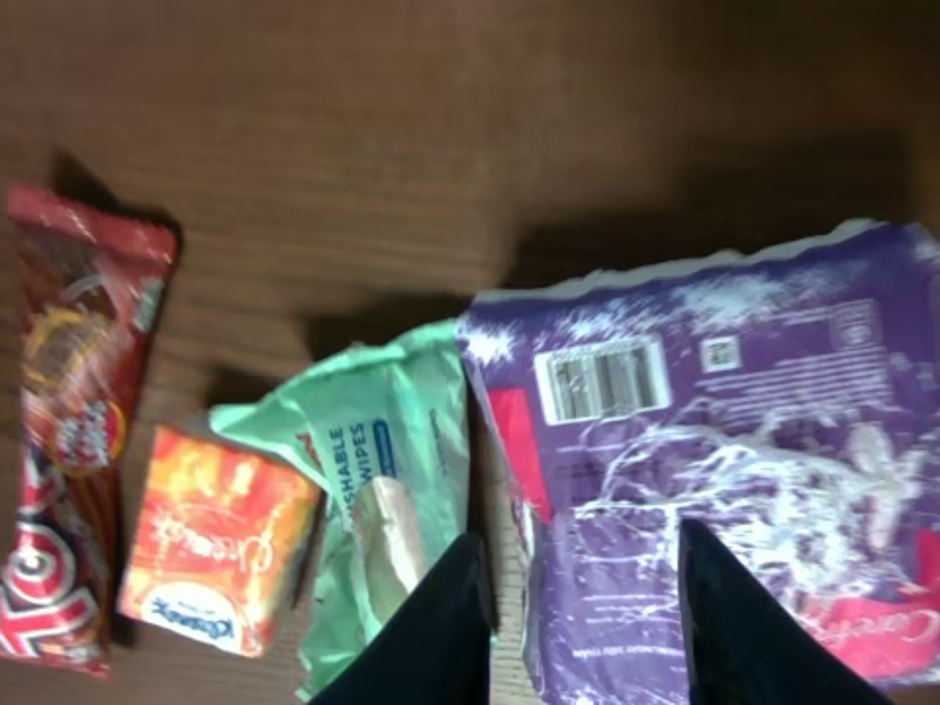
<question>how far ahead along the gripper direction is the purple bag @ <717, 390>
Tell me briefly.</question>
<answer>Roughly 6.5 centimetres.</answer>
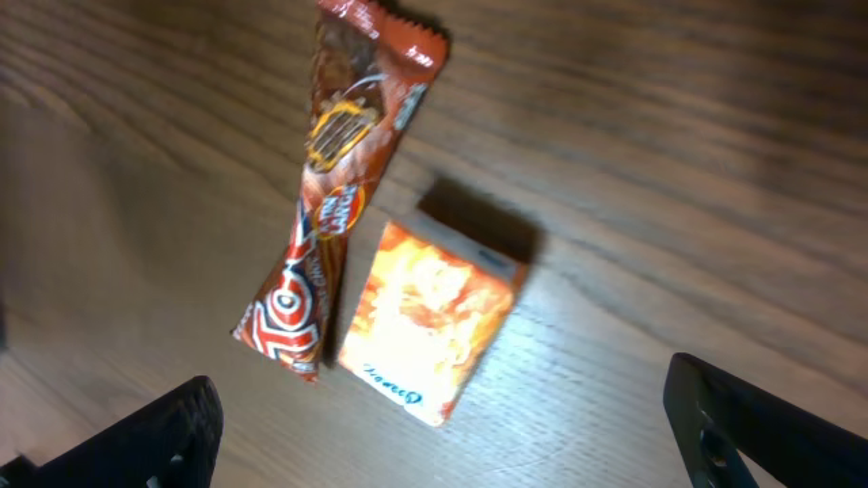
<question>how far ahead along the gripper direction is the orange-and-white packet @ <441, 289>
Tell me briefly.</question>
<answer>Roughly 6.4 centimetres.</answer>
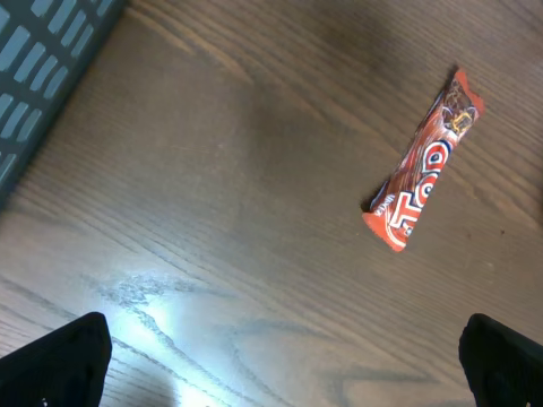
<question>how far ahead along the gripper direction is the orange-and-white packet @ <456, 111>
Tell me briefly.</question>
<answer>Roughly 28.6 centimetres.</answer>
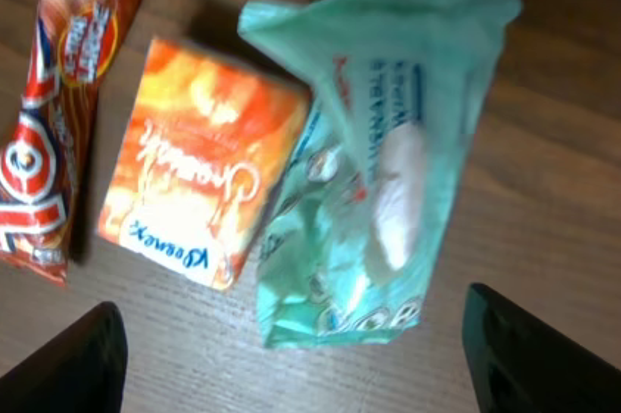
<question>how far ahead along the gripper direction is the orange-and-white packet @ <218, 116>
Tell me briefly.</question>
<answer>Roughly 6.9 centimetres.</answer>
